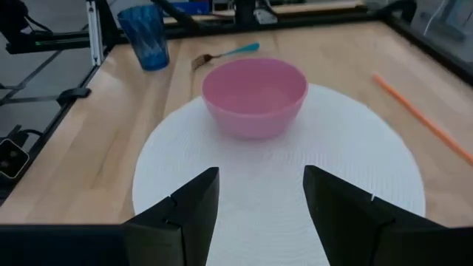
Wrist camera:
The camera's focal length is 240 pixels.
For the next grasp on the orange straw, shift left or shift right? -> right
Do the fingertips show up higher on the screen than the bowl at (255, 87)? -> no
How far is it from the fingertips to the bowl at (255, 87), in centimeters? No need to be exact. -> 31 centimeters
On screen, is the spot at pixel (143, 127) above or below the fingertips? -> above
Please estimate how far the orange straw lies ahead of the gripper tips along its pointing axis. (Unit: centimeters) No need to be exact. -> 22 centimeters
